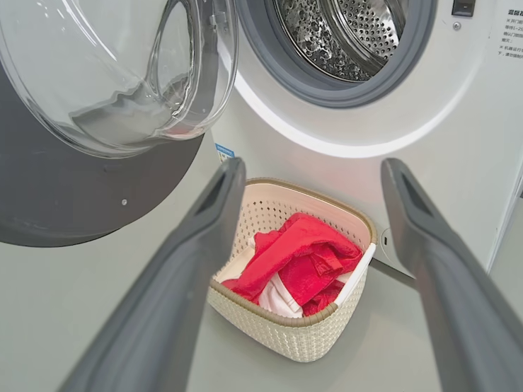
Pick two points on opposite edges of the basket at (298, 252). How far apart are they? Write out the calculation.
Physical size ≈ 23.2 cm
Edge pixels: (264, 345), (320, 194)
Apparent size = √((320 - 264)² + (345 - 194)²) = 161 px
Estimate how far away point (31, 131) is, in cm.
26.3
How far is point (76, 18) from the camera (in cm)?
26.8
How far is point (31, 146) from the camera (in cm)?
26.4
